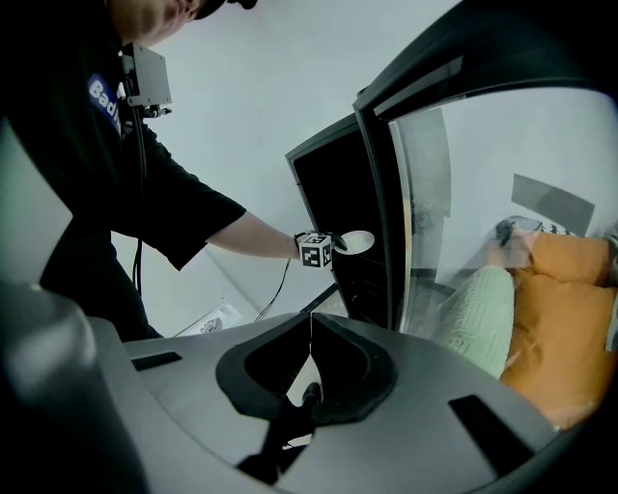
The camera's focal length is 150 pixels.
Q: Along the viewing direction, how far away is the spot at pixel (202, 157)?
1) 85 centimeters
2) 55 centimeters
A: 2
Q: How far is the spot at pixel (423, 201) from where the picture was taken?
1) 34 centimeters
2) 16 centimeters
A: 2
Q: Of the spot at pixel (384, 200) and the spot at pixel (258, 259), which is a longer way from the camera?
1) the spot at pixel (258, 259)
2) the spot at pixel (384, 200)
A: 1
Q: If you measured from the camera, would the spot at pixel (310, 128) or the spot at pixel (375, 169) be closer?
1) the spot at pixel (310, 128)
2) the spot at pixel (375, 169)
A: 2
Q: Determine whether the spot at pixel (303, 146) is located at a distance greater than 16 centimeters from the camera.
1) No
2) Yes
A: 2
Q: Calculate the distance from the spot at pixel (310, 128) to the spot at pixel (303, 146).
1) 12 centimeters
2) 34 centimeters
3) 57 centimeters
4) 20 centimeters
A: 3
